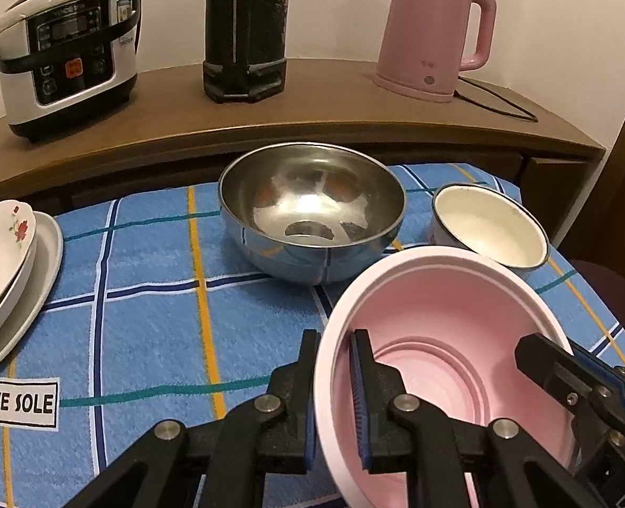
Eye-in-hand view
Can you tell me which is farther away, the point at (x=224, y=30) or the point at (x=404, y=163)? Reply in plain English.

Of the point at (x=224, y=30) and the point at (x=404, y=163), the more remote from the camera is the point at (x=404, y=163).

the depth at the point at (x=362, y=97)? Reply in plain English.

From the lens, the point at (x=362, y=97) is about 41.9 cm away.

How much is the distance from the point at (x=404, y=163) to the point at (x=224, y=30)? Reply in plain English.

The estimated distance from the point at (x=224, y=30) to the point at (x=404, y=163) is 27.9 cm.

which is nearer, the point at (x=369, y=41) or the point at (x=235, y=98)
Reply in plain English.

The nearer to the camera, of the point at (x=369, y=41) and the point at (x=235, y=98), is the point at (x=235, y=98).

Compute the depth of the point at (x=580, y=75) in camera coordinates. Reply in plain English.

The estimated depth of the point at (x=580, y=75) from the camera is 53.3 cm.

